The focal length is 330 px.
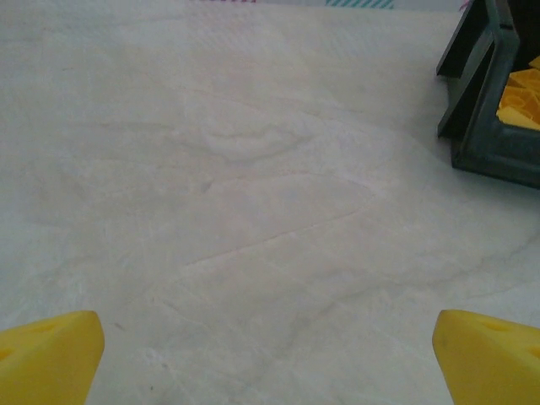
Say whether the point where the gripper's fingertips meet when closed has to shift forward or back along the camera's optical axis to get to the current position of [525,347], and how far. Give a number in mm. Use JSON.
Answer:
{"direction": "back", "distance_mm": 25}

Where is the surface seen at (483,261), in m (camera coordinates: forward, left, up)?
(0.176, -0.117, -0.031)

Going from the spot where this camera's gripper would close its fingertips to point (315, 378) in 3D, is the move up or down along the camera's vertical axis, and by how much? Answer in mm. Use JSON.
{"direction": "down", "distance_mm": 37}

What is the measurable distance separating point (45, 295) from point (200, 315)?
0.072 metres

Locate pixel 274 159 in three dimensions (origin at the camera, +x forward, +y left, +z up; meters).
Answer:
(0.216, -0.006, 0.028)

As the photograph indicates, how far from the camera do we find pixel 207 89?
0.862 feet

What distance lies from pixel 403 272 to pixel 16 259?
193mm

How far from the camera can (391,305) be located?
0.517ft

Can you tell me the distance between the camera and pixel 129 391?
0.128 metres

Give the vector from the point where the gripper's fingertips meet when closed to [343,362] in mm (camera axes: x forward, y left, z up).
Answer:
(47, -33, -32)

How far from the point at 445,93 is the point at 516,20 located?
0.240 feet

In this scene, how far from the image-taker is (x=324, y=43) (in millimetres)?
325

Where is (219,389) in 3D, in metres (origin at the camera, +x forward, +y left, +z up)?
(0.131, 0.018, -0.074)

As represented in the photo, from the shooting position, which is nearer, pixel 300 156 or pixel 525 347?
pixel 525 347

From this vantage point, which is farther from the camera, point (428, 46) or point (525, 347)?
point (428, 46)

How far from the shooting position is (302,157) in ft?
0.719

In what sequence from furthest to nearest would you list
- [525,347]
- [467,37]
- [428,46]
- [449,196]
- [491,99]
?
[428,46] → [467,37] → [449,196] → [491,99] → [525,347]

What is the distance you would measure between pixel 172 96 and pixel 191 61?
0.056 m

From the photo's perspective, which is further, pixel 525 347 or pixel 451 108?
pixel 451 108

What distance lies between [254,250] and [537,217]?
17.3cm

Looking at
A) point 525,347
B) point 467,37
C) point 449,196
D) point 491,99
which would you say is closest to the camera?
point 525,347

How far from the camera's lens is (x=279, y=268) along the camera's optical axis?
16.7cm

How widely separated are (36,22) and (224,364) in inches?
14.41

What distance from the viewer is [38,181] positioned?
0.193 meters

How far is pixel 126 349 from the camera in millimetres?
138

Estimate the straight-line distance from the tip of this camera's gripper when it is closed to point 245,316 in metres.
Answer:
0.060

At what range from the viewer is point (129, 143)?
21.8 centimetres
